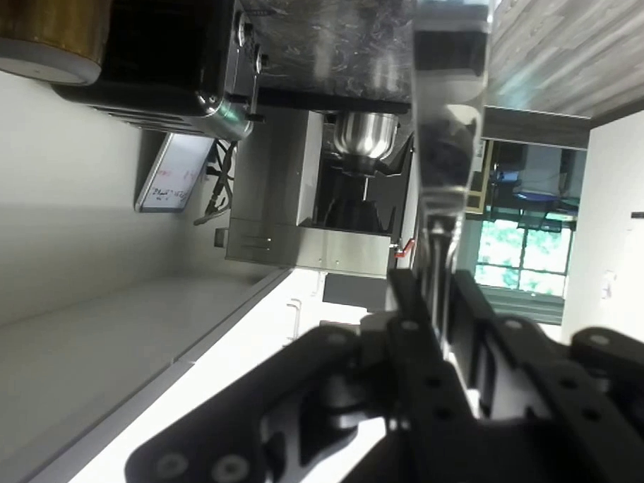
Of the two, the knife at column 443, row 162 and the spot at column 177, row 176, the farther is the spot at column 177, row 176.
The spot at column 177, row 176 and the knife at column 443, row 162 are 1058 millimetres apart.
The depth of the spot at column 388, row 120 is 1302 millimetres.
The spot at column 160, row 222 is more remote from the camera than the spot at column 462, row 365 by 1027 millimetres.
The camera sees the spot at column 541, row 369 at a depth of 100 millimetres.
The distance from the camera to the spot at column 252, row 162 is 1291 millimetres.
